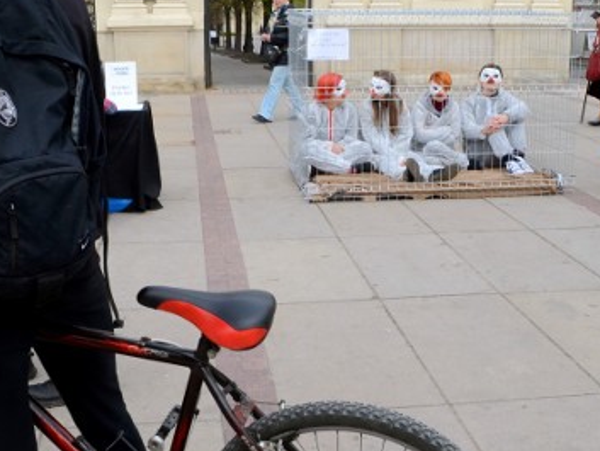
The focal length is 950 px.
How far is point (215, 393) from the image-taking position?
2314mm

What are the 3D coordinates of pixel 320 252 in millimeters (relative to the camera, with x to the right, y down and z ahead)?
(133, 177, 6233)

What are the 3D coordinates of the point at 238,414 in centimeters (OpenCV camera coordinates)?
(-15, 46, 234)

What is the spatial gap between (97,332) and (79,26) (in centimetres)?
77

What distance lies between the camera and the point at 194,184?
27.6 ft

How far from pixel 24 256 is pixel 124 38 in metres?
13.2

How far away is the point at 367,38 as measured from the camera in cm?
1449

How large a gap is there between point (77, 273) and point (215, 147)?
8.15 metres

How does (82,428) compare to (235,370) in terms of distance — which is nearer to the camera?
(82,428)

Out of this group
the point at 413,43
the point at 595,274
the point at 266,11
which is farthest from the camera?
the point at 266,11

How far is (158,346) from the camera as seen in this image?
2.37 meters

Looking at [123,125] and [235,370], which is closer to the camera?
[235,370]

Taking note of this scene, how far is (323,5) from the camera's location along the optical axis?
50.0ft

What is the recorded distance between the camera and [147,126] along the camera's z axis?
23.5ft

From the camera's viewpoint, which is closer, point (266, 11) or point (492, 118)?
point (492, 118)

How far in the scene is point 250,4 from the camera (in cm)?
3196

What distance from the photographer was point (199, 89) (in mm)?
15396

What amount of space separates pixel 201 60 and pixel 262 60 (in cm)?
1067

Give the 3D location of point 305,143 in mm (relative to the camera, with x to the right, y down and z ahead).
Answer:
(42, -684, 7981)

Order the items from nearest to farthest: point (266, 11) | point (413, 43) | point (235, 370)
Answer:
point (235, 370) < point (413, 43) < point (266, 11)

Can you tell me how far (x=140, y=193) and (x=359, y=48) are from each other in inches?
272

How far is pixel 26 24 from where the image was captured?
206 centimetres

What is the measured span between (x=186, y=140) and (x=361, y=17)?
4920 mm
